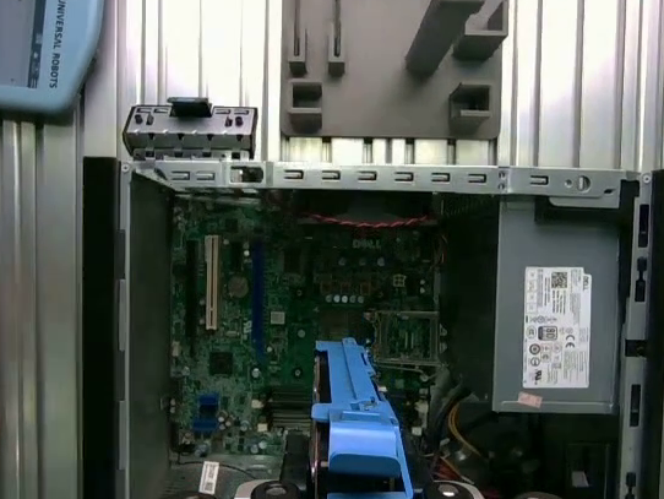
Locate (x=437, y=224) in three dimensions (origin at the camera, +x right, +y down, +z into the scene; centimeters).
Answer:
(9.7, -2.2, 44.8)

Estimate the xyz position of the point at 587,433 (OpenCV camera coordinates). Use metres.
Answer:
(0.170, 0.122, 0.317)

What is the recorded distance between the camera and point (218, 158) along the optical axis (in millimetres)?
344

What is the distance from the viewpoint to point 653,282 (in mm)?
300

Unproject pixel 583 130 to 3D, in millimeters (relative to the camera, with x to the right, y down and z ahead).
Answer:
(243, -115, 474)

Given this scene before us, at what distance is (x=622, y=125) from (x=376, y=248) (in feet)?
0.881

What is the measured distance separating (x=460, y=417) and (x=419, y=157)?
25.3cm

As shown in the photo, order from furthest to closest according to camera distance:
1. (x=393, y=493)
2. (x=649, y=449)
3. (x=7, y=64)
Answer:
(x=7, y=64), (x=649, y=449), (x=393, y=493)

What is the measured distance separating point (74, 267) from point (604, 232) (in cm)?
45.5

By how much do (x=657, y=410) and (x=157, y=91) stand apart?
1.578 ft

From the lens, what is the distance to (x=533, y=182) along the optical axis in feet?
0.973

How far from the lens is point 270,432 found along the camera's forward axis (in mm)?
446

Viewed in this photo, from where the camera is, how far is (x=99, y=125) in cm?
46.8

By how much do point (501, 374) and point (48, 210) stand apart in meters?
0.433

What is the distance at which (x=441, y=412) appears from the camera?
441 mm

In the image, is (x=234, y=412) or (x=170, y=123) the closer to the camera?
(x=170, y=123)

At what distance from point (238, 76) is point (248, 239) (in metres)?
0.159

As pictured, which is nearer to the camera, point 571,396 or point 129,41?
point 571,396

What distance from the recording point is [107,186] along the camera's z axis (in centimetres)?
29.4

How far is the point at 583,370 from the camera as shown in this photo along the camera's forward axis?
31.0 centimetres

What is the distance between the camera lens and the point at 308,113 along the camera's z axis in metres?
0.427

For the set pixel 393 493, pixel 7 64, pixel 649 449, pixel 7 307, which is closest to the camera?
pixel 393 493

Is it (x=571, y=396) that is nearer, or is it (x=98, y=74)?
(x=571, y=396)
